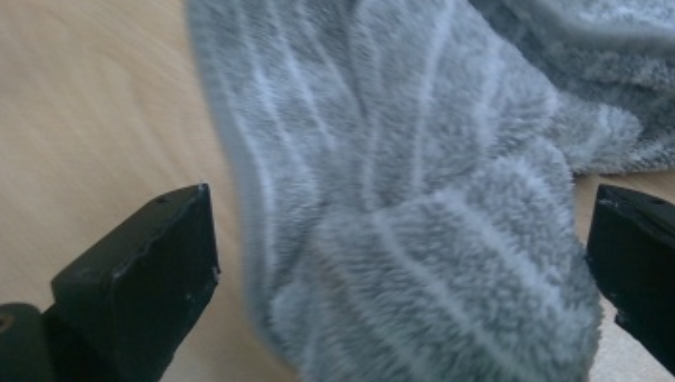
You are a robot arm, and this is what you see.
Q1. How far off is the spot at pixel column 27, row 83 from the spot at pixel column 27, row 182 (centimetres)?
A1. From the spot at pixel column 27, row 182 to the spot at pixel column 27, row 83 it is 4.4 cm.

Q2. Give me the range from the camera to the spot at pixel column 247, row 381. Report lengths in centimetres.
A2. Measured from the camera, the spot at pixel column 247, row 381 is 13.0 cm away.

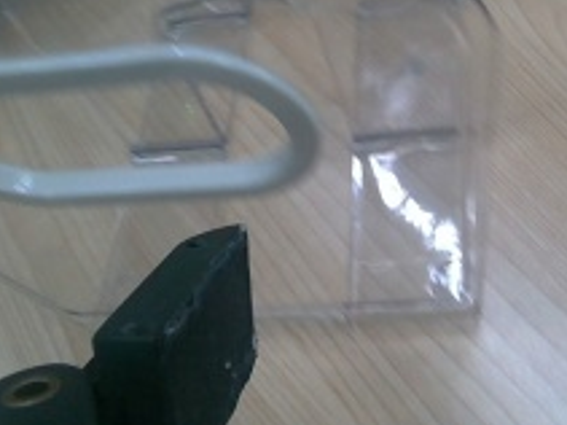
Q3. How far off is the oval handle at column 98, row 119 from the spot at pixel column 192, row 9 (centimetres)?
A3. From the spot at pixel column 192, row 9 to the oval handle at column 98, row 119 it is 7.5 cm.

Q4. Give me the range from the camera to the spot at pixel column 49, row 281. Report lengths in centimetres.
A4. Measured from the camera, the spot at pixel column 49, row 281 is 24.8 cm away.

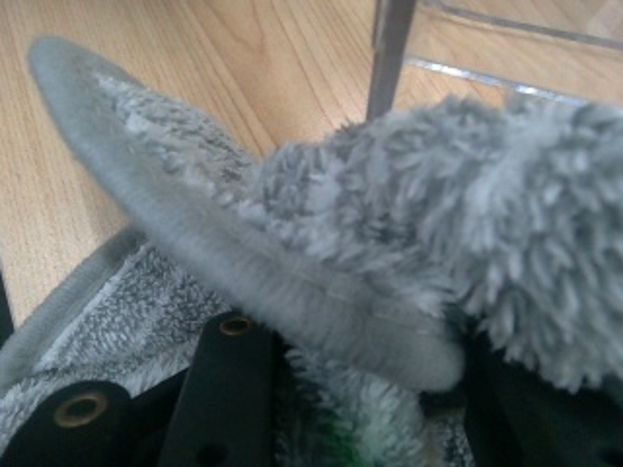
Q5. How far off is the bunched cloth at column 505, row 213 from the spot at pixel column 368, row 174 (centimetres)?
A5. From the spot at pixel column 368, row 174 to the bunched cloth at column 505, row 213 it is 2.3 cm.

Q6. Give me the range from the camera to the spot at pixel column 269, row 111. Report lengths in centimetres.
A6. Measured from the camera, the spot at pixel column 269, row 111 is 13.8 cm away.

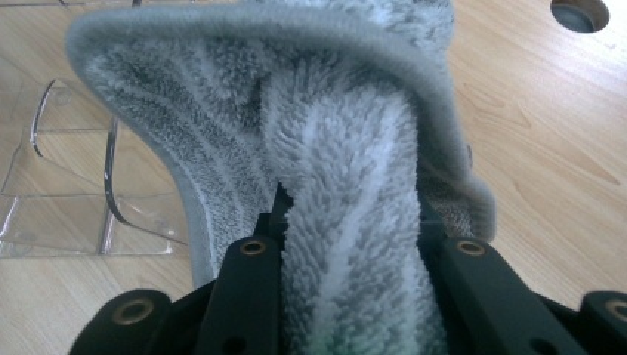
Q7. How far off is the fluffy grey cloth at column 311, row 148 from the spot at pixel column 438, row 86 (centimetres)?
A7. From the spot at pixel column 438, row 86 to the fluffy grey cloth at column 311, row 148 it is 3.4 cm.

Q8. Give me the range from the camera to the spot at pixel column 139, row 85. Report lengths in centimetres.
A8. Measured from the camera, the spot at pixel column 139, row 85 is 9.4 cm away.

